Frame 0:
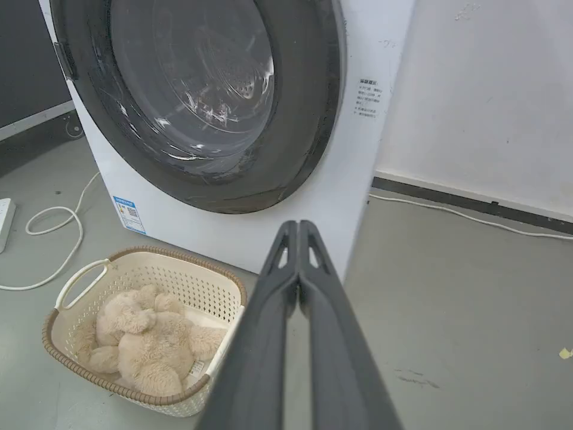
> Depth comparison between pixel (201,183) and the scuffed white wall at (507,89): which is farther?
the scuffed white wall at (507,89)
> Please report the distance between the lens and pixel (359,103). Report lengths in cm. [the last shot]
approx. 38.6 centimetres
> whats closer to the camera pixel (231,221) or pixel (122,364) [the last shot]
pixel (122,364)
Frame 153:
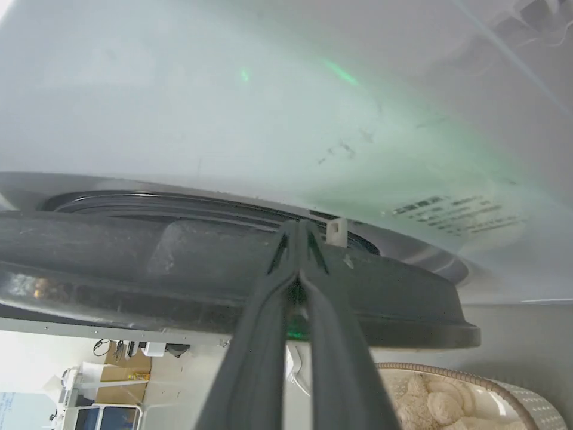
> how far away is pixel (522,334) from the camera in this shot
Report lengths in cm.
approx. 46.0 centimetres
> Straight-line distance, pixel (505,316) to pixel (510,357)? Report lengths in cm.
approx. 6.5 centimetres
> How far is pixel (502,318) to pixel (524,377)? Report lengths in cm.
approx. 9.3 centimetres
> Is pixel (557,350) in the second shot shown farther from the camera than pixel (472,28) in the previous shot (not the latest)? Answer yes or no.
no
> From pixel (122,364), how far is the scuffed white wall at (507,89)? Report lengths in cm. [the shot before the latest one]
approx. 106.2 centimetres
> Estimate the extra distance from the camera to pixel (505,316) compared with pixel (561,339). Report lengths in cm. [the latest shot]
approx. 7.1 centimetres
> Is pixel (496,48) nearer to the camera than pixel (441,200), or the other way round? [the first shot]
pixel (496,48)
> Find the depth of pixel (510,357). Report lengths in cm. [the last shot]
approx. 46.3 centimetres
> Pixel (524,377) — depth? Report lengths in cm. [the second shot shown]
approx. 43.9 centimetres
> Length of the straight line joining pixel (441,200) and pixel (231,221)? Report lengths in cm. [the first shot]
approx. 74.5 centimetres
